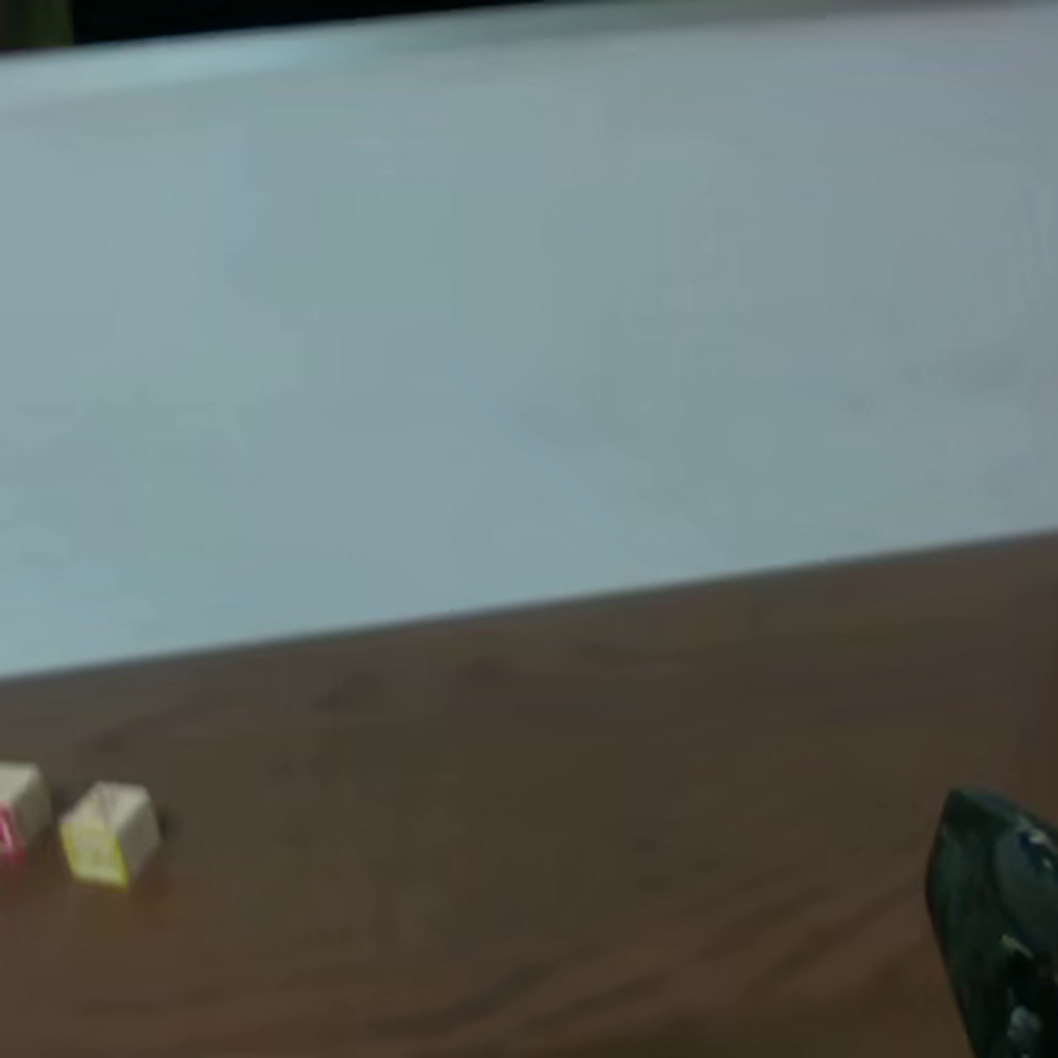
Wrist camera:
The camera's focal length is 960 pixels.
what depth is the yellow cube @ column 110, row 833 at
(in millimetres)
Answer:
426 millimetres.
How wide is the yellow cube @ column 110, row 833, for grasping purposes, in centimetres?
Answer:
4.4 centimetres.
